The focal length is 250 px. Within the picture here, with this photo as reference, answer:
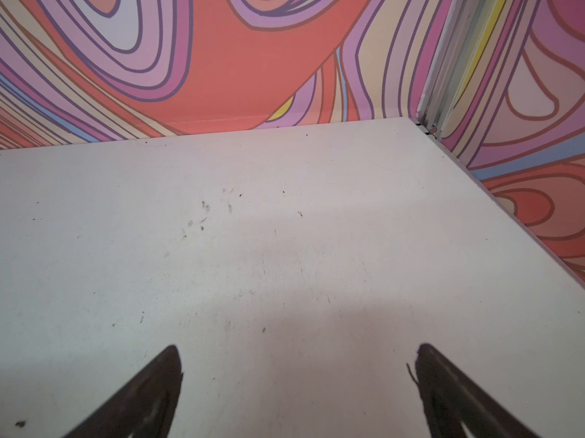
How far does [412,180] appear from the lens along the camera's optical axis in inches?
11.05

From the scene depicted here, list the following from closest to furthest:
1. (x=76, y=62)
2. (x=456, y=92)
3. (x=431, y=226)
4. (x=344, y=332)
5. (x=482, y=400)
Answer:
(x=482, y=400) → (x=344, y=332) → (x=431, y=226) → (x=76, y=62) → (x=456, y=92)

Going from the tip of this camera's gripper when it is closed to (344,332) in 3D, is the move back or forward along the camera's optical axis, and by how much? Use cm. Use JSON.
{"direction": "forward", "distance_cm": 7.5}

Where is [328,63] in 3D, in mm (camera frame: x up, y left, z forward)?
(214, -52, 359)

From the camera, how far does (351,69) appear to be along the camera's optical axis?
0.367 meters

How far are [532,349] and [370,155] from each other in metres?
0.230

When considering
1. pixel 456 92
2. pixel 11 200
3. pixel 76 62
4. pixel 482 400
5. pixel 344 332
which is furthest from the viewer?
pixel 456 92

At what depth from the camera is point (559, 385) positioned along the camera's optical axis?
14.6 cm

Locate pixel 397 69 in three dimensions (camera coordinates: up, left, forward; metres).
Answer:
(0.214, -0.161, 0.374)

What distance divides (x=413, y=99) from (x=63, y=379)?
51.1cm

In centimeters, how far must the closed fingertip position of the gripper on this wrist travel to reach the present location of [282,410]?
7.0

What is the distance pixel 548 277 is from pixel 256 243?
24.0 centimetres

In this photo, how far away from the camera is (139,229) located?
0.239 metres

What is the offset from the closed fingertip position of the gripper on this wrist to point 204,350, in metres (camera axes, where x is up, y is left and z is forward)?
(-0.031, 0.058, 0.069)

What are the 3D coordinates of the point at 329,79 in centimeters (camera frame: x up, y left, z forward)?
(19.9, -5.6, 37.3)

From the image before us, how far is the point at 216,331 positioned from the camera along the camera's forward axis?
0.172m

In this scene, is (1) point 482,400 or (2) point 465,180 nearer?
(1) point 482,400

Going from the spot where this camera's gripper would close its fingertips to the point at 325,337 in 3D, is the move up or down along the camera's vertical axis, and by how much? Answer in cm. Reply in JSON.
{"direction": "down", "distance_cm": 2.5}

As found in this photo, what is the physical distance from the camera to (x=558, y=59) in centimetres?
24.3

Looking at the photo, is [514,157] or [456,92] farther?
[456,92]

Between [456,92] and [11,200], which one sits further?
[456,92]

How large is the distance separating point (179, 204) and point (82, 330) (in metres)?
0.127

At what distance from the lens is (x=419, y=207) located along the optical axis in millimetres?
251

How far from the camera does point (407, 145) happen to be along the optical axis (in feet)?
1.081

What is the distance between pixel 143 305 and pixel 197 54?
0.310 metres

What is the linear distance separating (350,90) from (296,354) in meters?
0.366

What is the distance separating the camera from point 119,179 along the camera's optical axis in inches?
11.57
